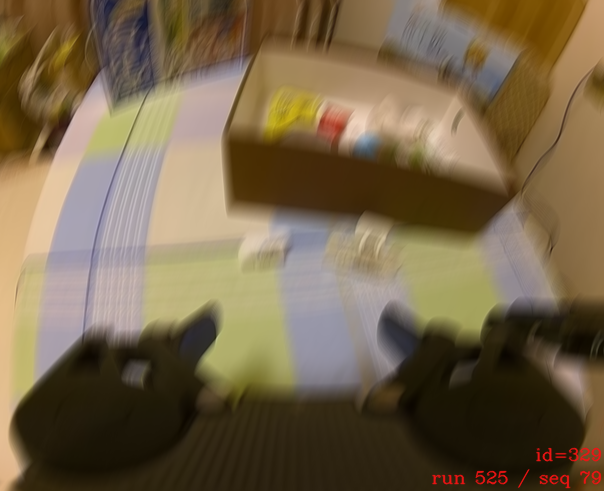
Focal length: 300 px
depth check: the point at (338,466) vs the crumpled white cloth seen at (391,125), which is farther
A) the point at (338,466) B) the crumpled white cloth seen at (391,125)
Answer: B)
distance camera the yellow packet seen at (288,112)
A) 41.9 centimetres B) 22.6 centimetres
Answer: A)
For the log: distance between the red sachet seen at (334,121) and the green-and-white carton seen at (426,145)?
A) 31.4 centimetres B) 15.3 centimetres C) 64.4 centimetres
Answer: B)
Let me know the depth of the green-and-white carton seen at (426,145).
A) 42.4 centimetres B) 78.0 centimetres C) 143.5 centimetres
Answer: A)
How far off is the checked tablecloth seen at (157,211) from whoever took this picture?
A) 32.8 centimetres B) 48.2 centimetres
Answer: A)
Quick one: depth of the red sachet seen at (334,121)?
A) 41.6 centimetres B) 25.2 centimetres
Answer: A)
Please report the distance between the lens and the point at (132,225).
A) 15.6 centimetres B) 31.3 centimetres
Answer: B)
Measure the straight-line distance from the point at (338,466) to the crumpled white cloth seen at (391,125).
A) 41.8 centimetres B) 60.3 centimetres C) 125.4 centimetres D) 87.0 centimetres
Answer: A)
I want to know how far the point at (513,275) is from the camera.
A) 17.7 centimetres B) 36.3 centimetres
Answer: B)
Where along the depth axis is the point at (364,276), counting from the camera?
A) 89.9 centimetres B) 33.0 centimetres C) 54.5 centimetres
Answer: B)
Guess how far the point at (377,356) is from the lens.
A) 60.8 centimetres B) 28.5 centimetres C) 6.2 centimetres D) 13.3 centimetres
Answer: B)
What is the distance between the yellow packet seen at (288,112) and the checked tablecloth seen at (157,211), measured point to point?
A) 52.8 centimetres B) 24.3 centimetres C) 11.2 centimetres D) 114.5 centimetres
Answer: B)
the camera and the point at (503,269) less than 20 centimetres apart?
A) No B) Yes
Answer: A)
